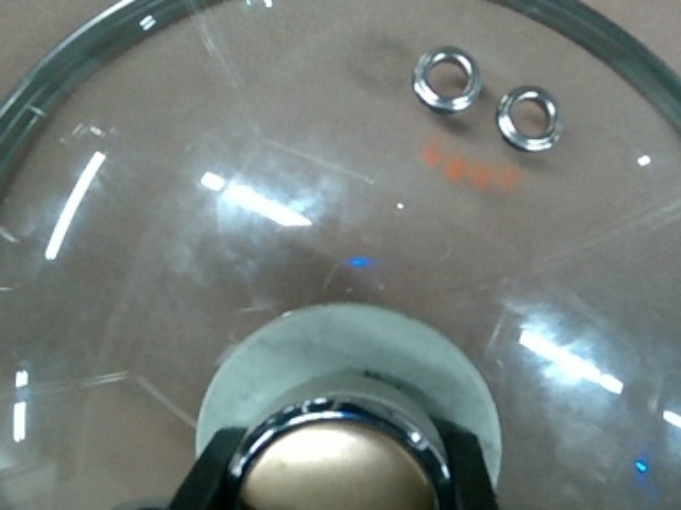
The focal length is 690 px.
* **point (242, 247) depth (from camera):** 19 cm
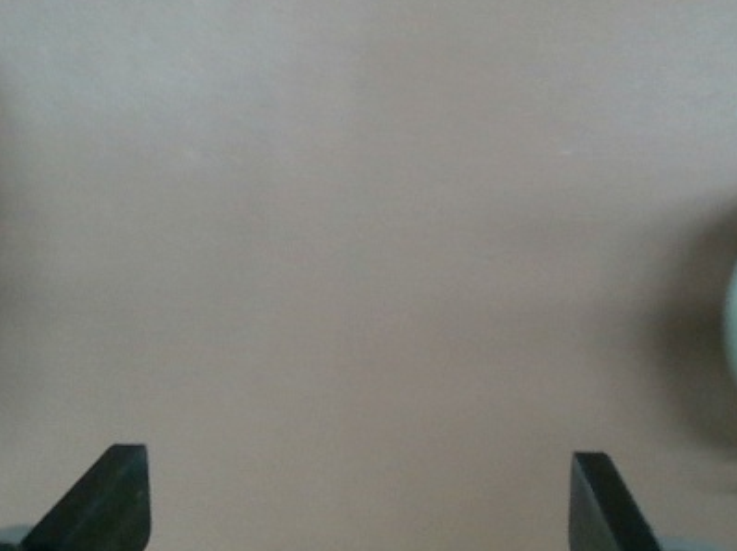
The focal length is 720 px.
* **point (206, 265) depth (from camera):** 63 cm
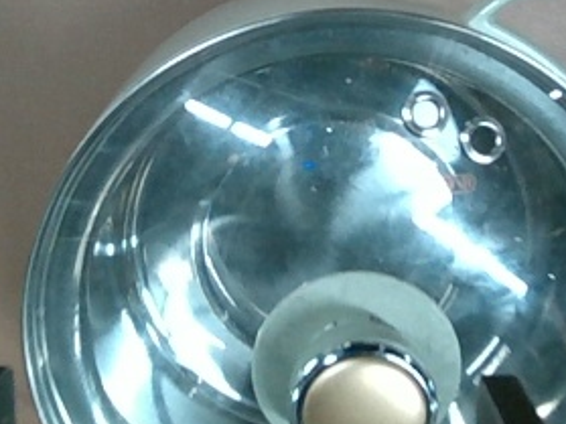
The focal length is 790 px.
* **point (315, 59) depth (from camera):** 28 cm
